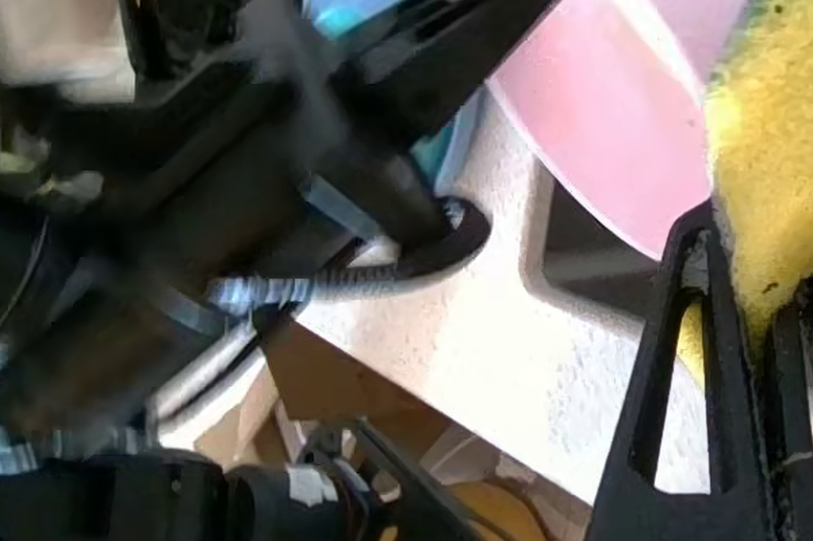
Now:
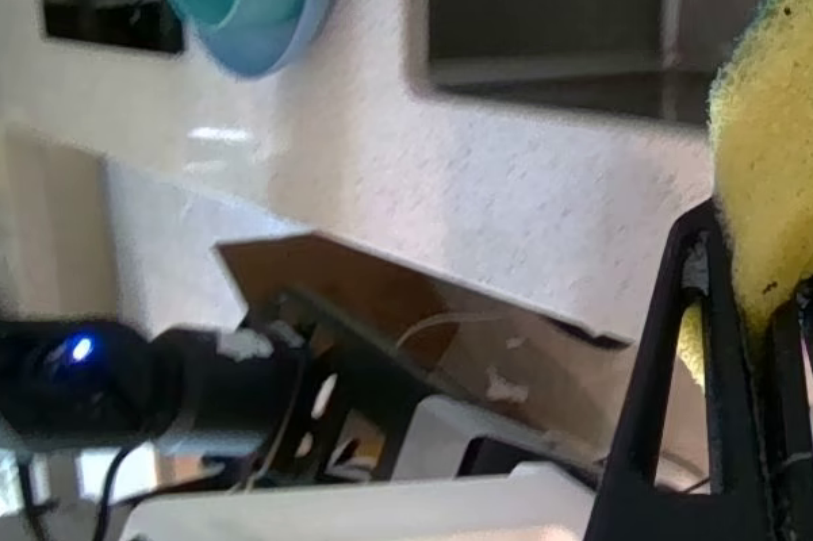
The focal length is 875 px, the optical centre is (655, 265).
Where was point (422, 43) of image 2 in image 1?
[541, 240]
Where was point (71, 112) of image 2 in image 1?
hidden
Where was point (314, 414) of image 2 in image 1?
out of view
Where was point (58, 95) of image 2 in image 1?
hidden
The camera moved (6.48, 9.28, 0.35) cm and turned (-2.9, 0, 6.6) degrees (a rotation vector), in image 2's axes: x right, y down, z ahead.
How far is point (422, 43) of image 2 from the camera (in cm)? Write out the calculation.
In image 1: (541, 240)
Lens distortion: small
Without the rotation = (541, 240) rotated by (2.9, 0, -6.6) degrees = (536, 209)
Shift in y = 209 - 43 = 166 px
Pixels from centre = 209 - 265 = -56 px
Depth = (focal length * move down - pixels from centre * move ahead) / shift = (875 * 9.28 - (-56) * 0.35) / 166 = (8120 - (-19.6)) / 166 = 8139.6 / 166 = 49.0 cm
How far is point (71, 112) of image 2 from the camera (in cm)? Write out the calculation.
In image 1: hidden, so can't triangulate
Depth by eye ≈ 83.4 cm
